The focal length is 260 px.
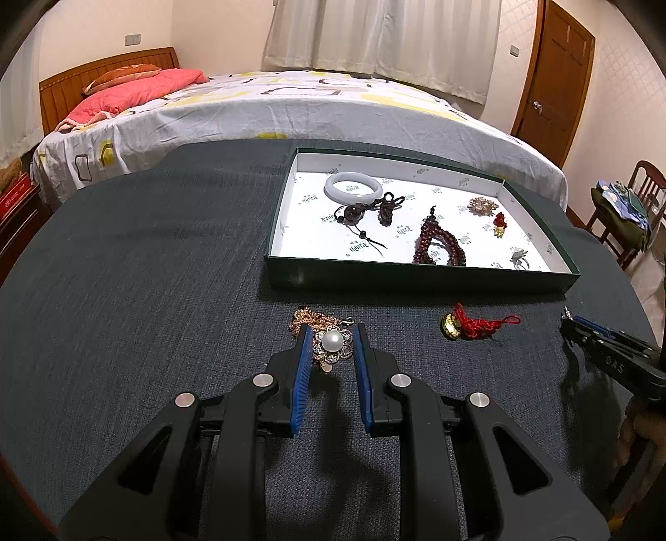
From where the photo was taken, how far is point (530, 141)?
1573 millimetres

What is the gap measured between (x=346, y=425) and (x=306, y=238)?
0.16 m

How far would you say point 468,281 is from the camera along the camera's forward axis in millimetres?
183

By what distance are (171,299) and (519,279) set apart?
0.961ft

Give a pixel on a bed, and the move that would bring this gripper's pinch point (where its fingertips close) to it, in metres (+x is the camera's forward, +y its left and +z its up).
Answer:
[291, 104], offset (0.345, 0.091, 0.395)

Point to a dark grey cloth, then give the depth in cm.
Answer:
(125,291), 16.7 cm

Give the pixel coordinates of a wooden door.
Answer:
(554, 79)

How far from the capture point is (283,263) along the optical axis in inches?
6.50

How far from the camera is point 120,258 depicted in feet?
0.63

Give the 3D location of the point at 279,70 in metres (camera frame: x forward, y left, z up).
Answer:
(1.414, 0.394, 1.436)

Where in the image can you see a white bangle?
(353,188)

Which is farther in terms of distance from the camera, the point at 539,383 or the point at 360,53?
the point at 360,53

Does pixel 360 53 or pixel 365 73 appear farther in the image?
pixel 365 73

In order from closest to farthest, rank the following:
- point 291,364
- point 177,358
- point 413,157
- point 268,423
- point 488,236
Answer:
point 268,423, point 291,364, point 177,358, point 488,236, point 413,157

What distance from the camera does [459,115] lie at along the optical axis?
586mm

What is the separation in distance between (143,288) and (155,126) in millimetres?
581

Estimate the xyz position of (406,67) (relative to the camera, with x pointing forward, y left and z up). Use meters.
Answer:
(1.327, -0.504, 1.405)

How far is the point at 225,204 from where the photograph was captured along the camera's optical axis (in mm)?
261

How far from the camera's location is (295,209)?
0.26 m

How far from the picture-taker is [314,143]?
0.46 m

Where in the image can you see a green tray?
(416, 280)

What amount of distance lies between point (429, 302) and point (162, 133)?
704 mm

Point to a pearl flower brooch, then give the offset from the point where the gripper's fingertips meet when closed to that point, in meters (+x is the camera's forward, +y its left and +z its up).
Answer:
[332, 344], offset (-0.009, 0.000, -0.002)
